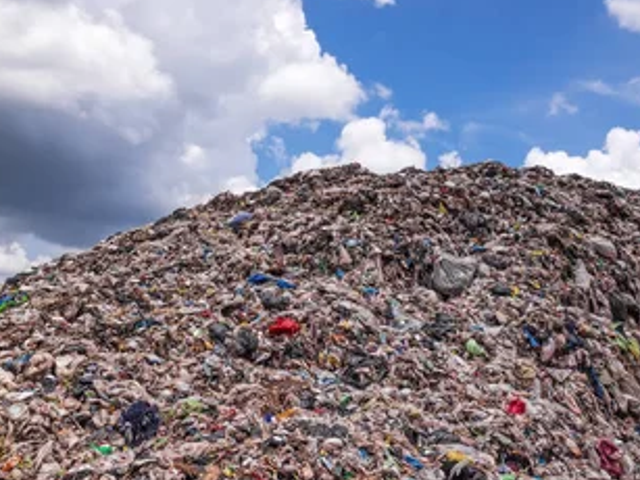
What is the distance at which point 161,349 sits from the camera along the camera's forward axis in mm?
8500

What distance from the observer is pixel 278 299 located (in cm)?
935

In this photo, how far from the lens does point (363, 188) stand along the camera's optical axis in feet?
42.0

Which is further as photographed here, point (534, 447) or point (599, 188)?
point (599, 188)

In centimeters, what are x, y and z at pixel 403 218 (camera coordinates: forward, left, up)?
(1195, -141, 37)

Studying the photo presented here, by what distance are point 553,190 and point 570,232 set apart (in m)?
2.30

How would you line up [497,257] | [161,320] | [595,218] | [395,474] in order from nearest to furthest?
[395,474] → [161,320] → [497,257] → [595,218]

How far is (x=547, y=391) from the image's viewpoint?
8.46m

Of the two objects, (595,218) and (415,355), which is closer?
(415,355)

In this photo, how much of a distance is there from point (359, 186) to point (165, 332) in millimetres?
5481

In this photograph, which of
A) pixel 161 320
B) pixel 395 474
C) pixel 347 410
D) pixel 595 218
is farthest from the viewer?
pixel 595 218

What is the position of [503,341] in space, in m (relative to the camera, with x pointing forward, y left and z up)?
(9.16, -2.37, -1.30)

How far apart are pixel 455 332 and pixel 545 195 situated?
542 cm

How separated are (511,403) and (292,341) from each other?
2578mm

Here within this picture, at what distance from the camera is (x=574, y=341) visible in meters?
9.37

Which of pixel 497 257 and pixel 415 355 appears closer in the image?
pixel 415 355

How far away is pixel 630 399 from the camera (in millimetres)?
9029

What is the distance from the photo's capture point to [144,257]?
37.9 ft

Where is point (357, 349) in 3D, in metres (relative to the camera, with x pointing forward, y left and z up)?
(8.52, -0.46, -1.29)

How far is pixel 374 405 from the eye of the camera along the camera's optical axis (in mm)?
7429

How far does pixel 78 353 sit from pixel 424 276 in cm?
496

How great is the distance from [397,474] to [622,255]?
24.7 feet

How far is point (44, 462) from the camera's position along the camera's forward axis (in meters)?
6.49
